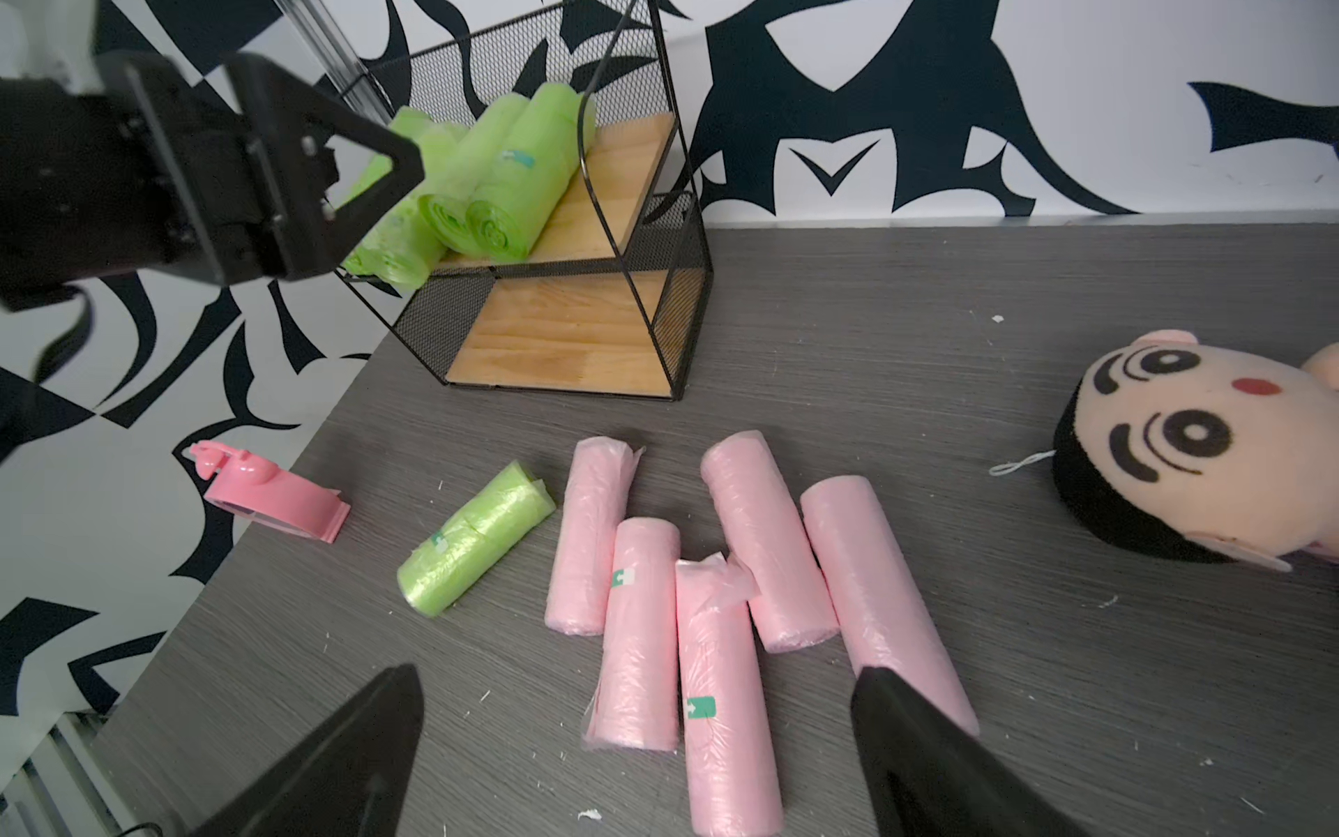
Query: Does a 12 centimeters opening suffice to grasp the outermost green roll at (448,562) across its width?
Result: yes
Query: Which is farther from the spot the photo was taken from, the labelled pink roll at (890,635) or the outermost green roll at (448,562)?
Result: outermost green roll
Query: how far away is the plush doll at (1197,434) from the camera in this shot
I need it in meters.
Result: 0.222
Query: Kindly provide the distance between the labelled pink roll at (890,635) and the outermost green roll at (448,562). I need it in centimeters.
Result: 32.1
